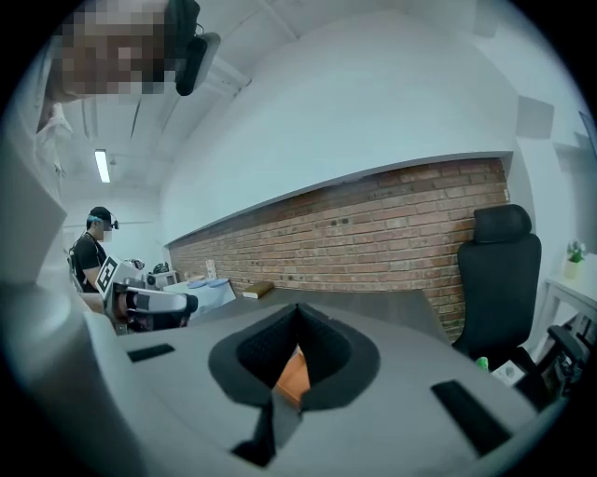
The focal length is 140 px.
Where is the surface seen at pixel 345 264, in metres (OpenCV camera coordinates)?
(0.285, 0.172, 0.815)

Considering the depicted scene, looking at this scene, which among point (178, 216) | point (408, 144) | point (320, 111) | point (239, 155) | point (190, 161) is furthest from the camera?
point (178, 216)

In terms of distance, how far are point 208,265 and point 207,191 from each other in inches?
36.92

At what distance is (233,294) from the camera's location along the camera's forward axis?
4.598 feet

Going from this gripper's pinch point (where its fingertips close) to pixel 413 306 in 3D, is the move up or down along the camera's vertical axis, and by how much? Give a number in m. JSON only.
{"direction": "down", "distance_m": 0.270}

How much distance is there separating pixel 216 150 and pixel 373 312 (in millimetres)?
1834

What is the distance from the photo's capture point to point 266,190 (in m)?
0.905

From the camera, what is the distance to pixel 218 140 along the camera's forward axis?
1.180 metres

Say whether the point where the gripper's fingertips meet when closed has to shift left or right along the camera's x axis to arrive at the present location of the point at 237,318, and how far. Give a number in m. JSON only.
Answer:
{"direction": "left", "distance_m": 0.334}

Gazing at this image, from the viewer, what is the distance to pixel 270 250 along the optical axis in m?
1.103

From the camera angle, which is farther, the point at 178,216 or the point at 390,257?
the point at 178,216

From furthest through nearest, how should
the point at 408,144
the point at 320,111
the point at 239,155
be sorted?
the point at 239,155 → the point at 320,111 → the point at 408,144

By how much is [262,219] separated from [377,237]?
84.4 centimetres

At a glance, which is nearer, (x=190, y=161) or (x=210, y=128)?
(x=210, y=128)

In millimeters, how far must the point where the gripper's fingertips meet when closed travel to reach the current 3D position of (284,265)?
958

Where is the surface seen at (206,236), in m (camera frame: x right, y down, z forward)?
(-1.199, 0.005, 1.638)

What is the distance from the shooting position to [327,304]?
71.8 cm

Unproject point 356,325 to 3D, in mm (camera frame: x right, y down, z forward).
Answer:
(240, 371, 496)

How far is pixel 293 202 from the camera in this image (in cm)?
95.9

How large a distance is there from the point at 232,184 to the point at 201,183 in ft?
2.161

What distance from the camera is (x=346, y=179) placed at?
27.55 inches

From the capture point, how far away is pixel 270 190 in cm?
88.8

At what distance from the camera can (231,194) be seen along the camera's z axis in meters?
1.095

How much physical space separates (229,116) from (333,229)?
151.0 cm

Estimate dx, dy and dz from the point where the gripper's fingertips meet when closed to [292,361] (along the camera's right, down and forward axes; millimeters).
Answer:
(-11, 310, 219)

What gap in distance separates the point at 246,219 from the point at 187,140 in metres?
2.009

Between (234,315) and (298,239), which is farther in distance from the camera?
(298,239)
